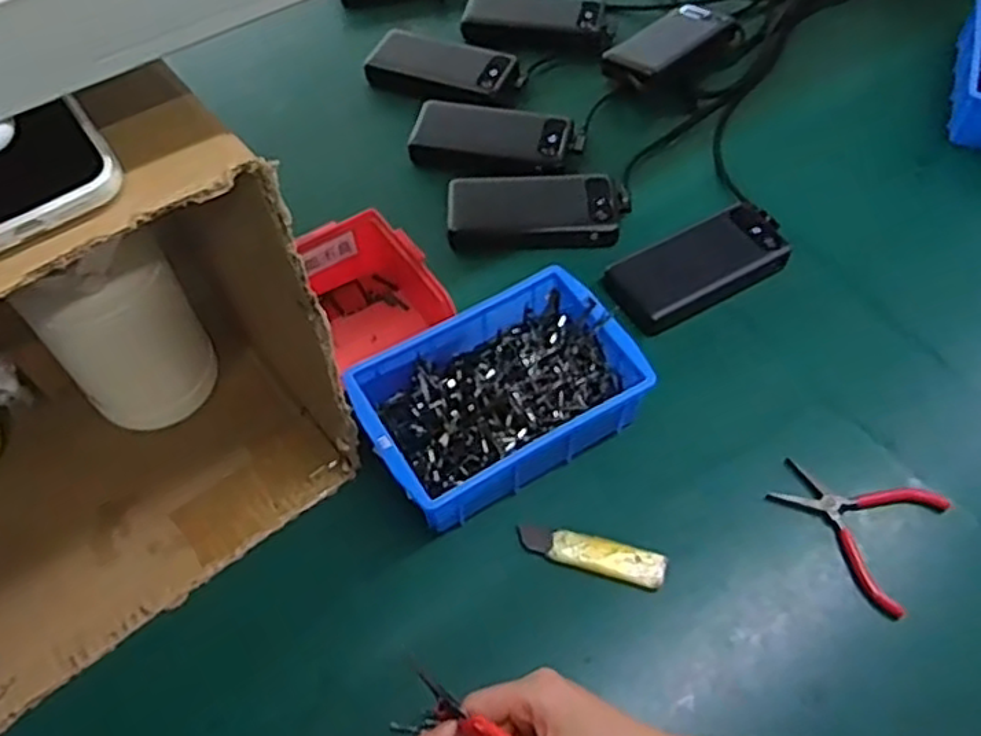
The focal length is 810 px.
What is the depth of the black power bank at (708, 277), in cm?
71.1
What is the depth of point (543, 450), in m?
0.594
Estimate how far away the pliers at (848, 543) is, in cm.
59.6
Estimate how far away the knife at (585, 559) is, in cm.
58.4
